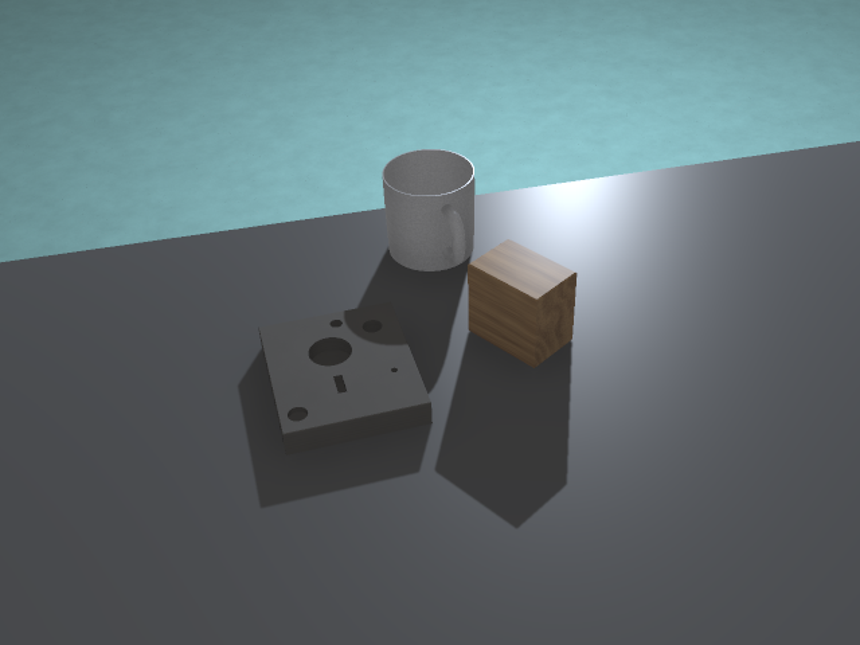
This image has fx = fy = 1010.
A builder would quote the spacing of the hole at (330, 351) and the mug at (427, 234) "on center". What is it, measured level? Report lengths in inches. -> 7 inches
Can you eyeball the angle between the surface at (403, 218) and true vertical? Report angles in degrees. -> 1°
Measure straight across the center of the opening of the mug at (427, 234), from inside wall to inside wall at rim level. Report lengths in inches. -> 3 inches
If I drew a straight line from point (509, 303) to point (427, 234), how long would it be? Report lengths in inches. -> 5 inches
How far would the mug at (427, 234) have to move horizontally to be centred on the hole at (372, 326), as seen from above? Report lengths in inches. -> 6 inches
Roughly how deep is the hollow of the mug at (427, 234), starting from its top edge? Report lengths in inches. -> 3 inches
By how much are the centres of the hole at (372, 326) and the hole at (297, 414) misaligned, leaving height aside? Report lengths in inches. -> 4 inches
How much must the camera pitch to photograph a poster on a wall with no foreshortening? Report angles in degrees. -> 39°
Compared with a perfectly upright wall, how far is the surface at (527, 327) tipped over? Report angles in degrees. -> 0°
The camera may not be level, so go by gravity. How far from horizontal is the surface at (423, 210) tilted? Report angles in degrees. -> 90°
